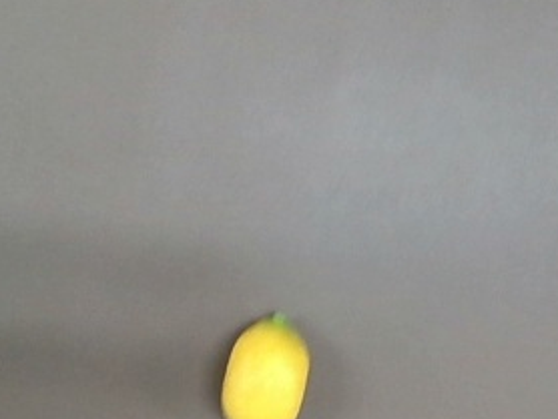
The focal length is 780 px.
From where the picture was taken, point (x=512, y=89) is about 590mm away.
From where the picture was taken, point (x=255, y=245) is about 598mm away.
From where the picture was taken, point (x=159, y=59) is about 594mm away.
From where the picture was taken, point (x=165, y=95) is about 595mm away.
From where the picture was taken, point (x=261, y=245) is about 598mm away.
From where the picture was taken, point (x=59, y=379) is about 603mm away.
